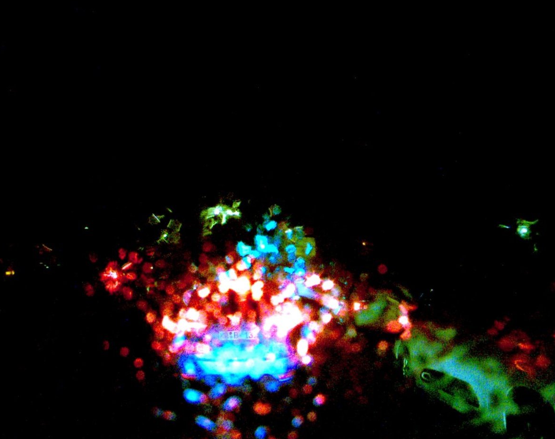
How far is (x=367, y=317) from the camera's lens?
10581 mm

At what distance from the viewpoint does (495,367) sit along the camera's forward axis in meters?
3.60

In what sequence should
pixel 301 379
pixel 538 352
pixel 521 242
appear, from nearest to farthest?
pixel 538 352 < pixel 521 242 < pixel 301 379

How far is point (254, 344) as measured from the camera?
542cm

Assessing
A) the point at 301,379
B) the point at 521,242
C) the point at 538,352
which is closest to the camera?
the point at 538,352

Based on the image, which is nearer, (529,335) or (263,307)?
(529,335)

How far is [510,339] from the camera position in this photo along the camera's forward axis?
3467 mm

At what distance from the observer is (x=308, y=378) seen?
17.5 ft

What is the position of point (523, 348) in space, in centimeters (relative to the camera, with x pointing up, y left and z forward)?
(-91, -176, 328)

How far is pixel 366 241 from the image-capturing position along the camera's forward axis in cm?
4806

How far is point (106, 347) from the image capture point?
10.6 metres

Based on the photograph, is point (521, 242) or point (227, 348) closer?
point (521, 242)

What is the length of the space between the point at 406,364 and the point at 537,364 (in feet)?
9.77

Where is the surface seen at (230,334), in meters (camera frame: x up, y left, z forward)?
(-1.37, 0.58, 5.43)

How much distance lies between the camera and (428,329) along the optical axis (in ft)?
16.9

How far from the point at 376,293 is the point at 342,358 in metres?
2.39

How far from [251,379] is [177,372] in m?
0.91

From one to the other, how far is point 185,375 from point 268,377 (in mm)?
1005

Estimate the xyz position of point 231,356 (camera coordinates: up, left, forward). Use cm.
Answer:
(-162, 57, 538)

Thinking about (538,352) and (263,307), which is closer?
(538,352)

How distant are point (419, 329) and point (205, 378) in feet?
8.70

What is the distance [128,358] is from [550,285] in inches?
317

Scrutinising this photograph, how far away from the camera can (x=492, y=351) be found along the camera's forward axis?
12.1ft
